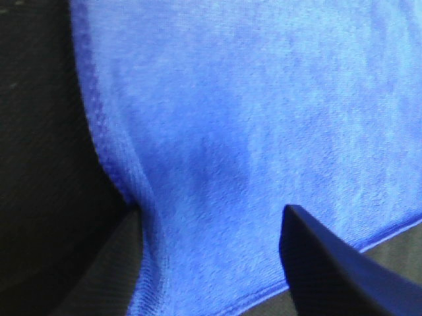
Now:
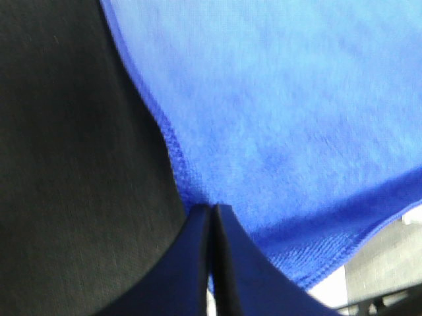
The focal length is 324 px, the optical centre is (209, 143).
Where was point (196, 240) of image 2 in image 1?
on the gripper
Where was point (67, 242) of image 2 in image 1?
out of view
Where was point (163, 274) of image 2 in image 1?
on the gripper
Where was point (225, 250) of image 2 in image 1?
on the gripper
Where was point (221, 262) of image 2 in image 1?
on the gripper
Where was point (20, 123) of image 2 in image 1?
out of view
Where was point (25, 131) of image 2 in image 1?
out of view
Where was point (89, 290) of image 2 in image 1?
out of view
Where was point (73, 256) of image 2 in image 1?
out of view
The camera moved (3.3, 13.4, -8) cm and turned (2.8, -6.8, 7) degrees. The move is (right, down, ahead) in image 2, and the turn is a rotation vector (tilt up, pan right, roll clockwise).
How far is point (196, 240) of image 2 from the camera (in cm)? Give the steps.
In image 1: it moves with the camera, so can't triangulate
Estimated depth ≈ 9.0 cm
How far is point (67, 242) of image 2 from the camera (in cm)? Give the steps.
In image 1: out of view, so can't triangulate
Estimated depth ≈ 18.1 cm
